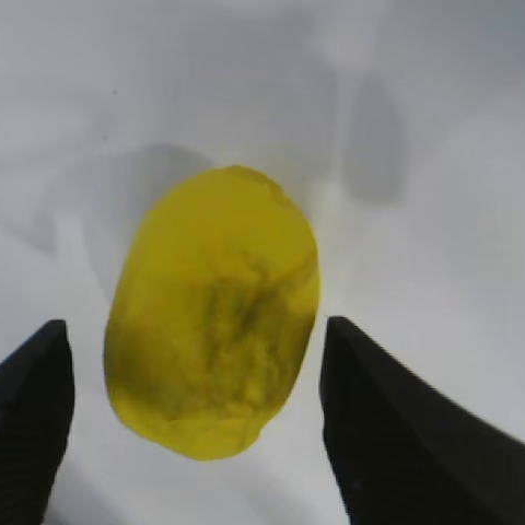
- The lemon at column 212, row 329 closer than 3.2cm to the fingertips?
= yes
